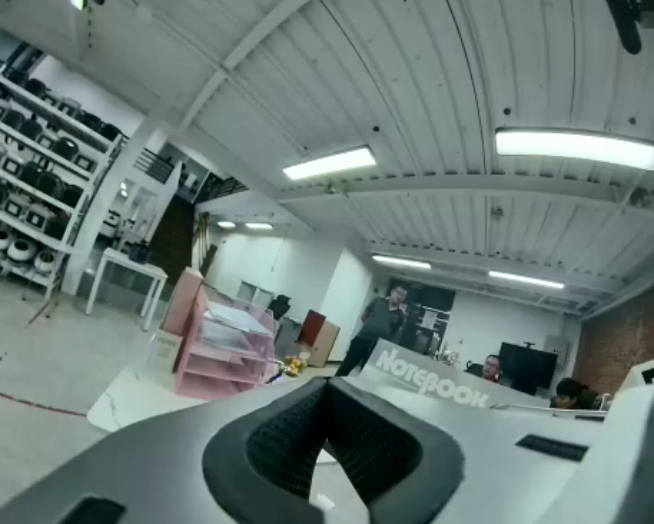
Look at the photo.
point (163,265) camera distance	463.2 cm
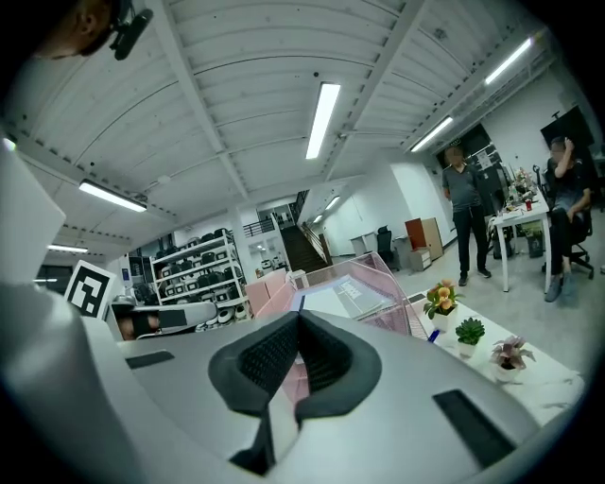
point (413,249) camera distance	270.4 cm
